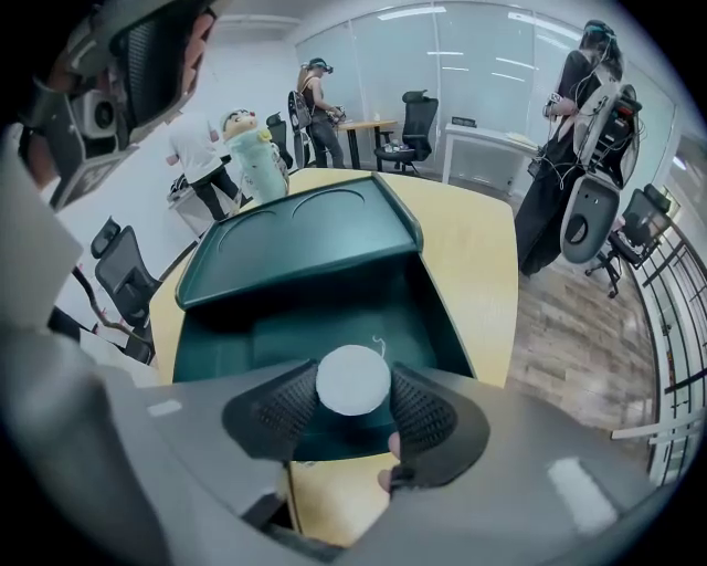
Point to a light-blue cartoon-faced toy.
column 252, row 150
